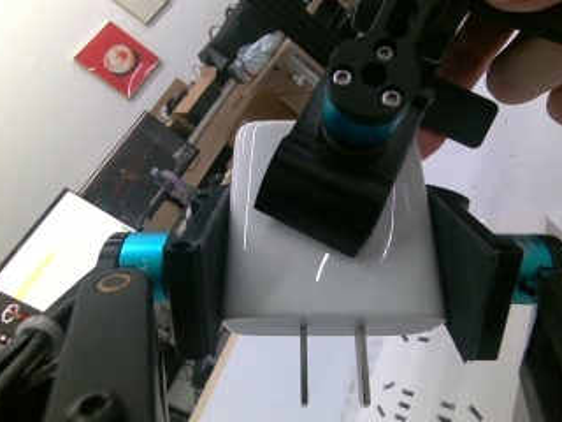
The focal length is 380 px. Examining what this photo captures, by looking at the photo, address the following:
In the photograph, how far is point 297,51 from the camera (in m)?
2.511

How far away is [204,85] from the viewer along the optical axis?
3.100 metres

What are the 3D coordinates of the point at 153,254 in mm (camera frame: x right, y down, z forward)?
(-27, 9, 81)

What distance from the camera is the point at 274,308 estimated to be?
87mm

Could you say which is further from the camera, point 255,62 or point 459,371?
point 255,62

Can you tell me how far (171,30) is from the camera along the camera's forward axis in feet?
10.736

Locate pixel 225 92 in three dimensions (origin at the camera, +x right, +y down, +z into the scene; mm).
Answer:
(-425, -918, 2947)

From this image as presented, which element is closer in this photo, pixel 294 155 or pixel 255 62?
pixel 294 155

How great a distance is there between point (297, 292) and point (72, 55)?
3482 millimetres

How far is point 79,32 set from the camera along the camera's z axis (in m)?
2.968

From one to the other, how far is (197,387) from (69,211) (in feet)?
3.997

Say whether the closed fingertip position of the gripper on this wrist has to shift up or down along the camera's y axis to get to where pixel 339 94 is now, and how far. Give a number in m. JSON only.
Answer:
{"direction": "up", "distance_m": 0.034}

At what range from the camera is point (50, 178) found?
277.7cm

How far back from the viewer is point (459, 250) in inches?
3.19

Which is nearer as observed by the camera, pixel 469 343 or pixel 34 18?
pixel 469 343

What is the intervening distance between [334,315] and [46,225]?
5.783ft

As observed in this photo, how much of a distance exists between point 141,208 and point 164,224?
1.107 feet

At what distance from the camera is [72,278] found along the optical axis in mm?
1566

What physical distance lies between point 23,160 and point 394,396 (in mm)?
3179

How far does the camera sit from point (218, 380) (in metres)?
0.459

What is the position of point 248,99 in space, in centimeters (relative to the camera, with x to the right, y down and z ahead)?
(-23.3, -80.9, 276.2)

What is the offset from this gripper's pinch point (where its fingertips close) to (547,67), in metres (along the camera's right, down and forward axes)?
(0.073, -0.053, 0.009)

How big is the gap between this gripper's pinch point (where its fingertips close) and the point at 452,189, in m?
0.233

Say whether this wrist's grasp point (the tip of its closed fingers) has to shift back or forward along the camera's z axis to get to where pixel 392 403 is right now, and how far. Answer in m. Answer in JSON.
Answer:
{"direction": "forward", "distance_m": 0.086}

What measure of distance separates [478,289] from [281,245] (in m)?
0.043

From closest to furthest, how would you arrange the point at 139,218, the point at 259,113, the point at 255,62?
the point at 139,218 → the point at 255,62 → the point at 259,113

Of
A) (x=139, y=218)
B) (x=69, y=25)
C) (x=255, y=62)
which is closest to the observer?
(x=139, y=218)
